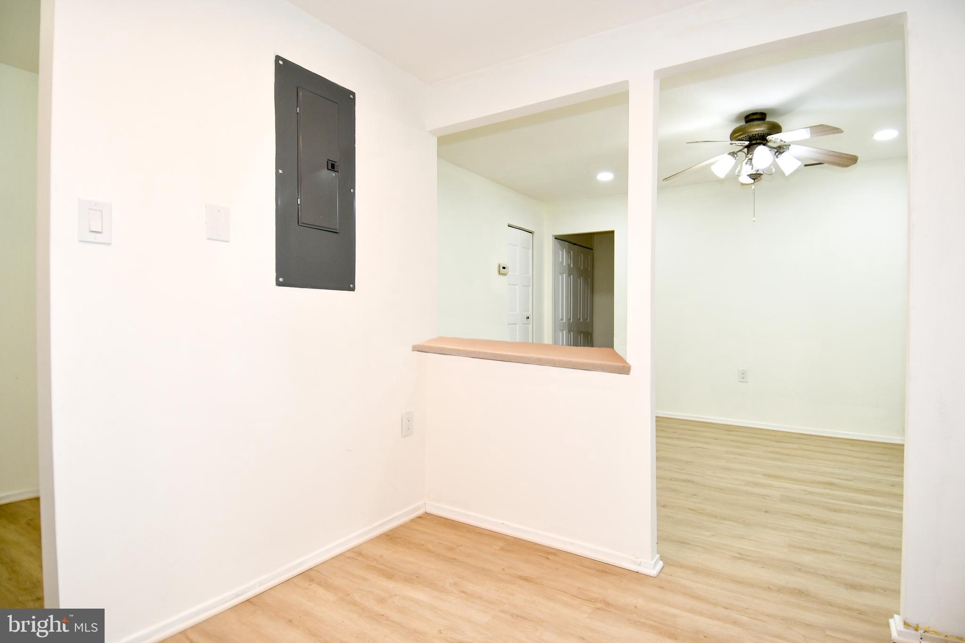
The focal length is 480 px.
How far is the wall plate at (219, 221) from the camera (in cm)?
167.0
